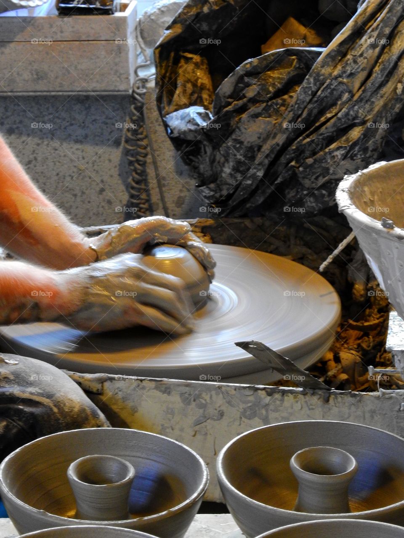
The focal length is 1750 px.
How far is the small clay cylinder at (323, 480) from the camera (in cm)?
162.3
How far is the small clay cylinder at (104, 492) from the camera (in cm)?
162.8
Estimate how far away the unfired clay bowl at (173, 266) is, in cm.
298.7
